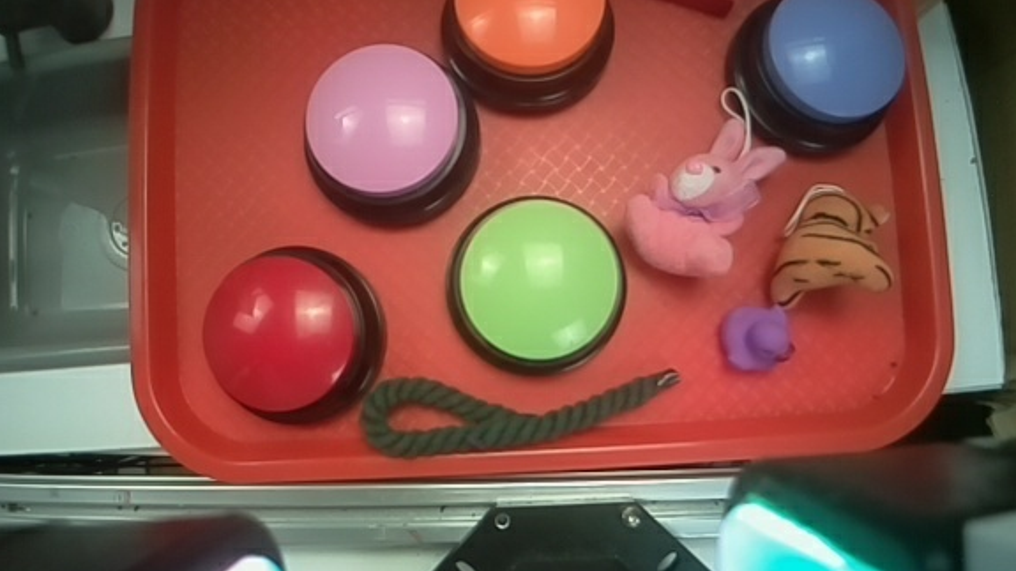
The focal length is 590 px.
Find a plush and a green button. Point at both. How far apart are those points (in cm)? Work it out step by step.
Plush: pixel (695, 205), depth ≈ 27.0 cm
Green button: pixel (539, 281), depth ≈ 26.4 cm
Gap across the image ≈ 8.1 cm
Depth gap = 27.0 - 26.4 = 0.6 cm
Distance = sqrt(gap across the image^2 + depth gap^2) = sqrt(8.1^2 + 0.6^2) = 8.1 cm
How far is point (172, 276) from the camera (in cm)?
29.5
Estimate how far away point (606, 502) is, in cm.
27.7
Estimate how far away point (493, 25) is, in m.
0.27
